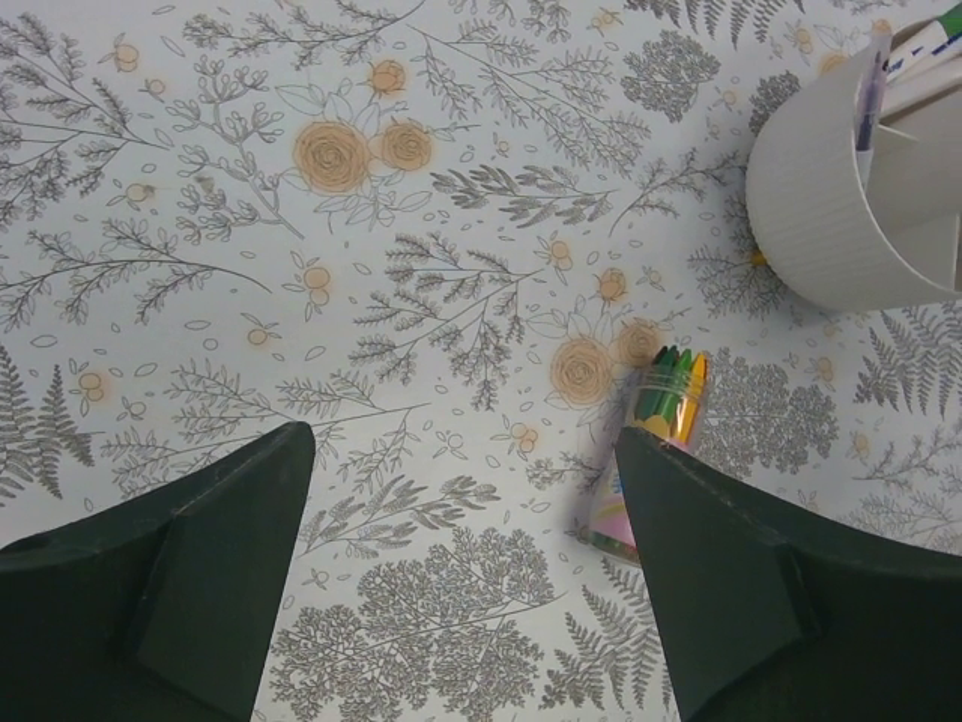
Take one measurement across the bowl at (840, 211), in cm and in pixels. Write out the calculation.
Physical size ≈ 13.8 cm
Opposite edges: (853, 56), (853, 310)
Size in the image = 310 − 56 = 254 px
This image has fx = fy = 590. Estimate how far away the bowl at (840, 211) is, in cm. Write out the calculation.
Depth = focal length × physical size ÷ size in the image = 590 × 13.8 ÷ 254 = 32.1 cm
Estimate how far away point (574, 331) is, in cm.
34.4
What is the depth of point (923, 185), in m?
0.301
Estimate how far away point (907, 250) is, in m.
0.324
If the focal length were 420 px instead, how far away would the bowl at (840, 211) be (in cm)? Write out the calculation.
Depth = focal length × physical size ÷ size in the image = 420 × 13.8 ÷ 254 = 22.8 cm
